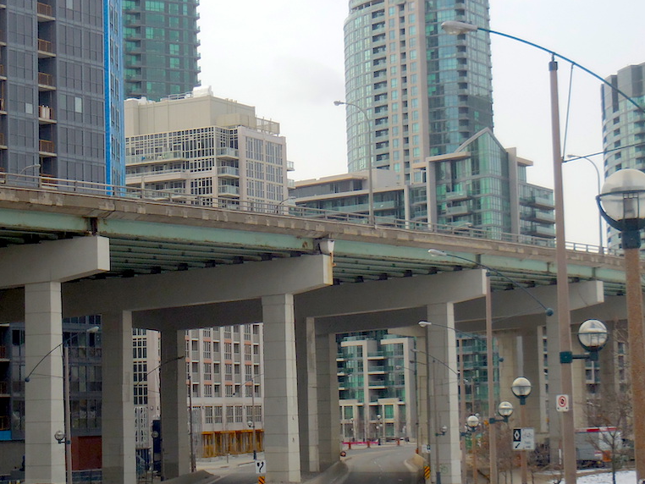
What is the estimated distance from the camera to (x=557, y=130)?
26.2m

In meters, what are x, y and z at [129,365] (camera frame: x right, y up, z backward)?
(-12.44, -7.92, -78.50)

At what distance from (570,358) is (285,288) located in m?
48.2

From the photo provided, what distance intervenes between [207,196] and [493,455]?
24.5m

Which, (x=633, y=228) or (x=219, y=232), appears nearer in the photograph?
(x=633, y=228)

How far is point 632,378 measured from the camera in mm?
15254

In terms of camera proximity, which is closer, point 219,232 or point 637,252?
point 637,252

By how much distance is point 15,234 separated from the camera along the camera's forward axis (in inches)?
2296

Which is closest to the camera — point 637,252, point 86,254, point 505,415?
point 637,252

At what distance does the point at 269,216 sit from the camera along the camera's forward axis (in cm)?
6632

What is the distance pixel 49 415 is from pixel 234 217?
45.3 ft

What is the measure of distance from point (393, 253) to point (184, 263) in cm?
1278

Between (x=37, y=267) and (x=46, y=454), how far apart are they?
913 centimetres

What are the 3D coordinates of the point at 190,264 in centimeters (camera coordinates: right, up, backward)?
(-799, -135, -7379)

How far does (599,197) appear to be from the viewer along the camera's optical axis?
15106mm

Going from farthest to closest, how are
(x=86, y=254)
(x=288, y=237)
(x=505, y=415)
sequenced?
1. (x=288, y=237)
2. (x=86, y=254)
3. (x=505, y=415)

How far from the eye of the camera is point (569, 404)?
26018 mm

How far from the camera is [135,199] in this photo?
59.8 meters

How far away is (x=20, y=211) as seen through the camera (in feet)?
180

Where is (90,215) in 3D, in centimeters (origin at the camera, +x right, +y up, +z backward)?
(-1096, 126, -5771)

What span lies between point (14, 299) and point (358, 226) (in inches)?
825

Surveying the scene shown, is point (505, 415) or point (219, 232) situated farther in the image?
point (219, 232)

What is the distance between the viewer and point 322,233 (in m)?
69.3
